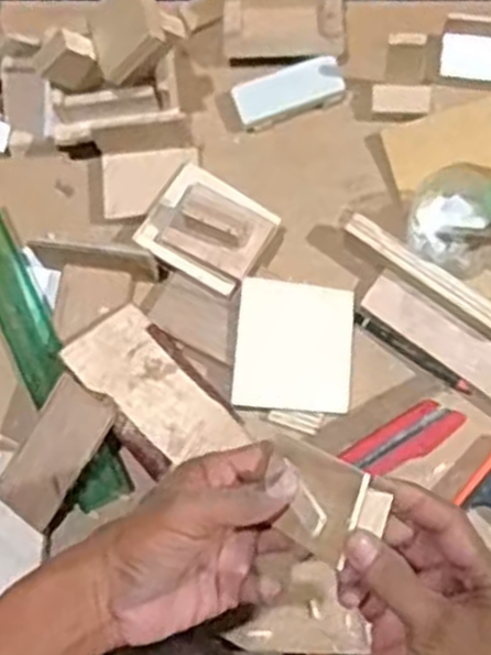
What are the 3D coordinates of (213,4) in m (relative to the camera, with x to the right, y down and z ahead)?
(-0.026, -0.268, 0.756)

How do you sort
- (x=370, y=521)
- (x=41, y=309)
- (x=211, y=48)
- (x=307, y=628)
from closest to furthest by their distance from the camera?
(x=370, y=521)
(x=307, y=628)
(x=41, y=309)
(x=211, y=48)

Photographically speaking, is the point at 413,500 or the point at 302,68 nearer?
the point at 413,500

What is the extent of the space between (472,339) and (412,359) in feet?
0.153

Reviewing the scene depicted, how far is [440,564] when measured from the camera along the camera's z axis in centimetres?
45.9

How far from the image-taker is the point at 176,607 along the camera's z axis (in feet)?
1.545

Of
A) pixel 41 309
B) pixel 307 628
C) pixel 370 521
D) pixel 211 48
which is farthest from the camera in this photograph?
pixel 211 48

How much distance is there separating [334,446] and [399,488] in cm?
20.0

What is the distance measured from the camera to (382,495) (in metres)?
0.441

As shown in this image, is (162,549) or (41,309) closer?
(162,549)

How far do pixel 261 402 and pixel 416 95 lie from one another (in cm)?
27.8

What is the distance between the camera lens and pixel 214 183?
2.250 feet

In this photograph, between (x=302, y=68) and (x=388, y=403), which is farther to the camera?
(x=302, y=68)

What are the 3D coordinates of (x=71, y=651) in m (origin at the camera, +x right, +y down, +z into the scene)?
(-0.087, 0.162, 0.440)

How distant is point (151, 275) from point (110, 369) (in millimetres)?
91

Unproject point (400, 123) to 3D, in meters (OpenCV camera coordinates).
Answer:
(0.124, -0.162, 0.709)

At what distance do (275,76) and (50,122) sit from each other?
0.594 feet

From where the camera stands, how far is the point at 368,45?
72.2cm

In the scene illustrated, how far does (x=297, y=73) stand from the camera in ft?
2.369

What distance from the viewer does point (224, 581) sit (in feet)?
1.603

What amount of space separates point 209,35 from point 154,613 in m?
0.490

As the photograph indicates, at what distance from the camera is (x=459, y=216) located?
666mm

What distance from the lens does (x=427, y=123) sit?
2.317 ft
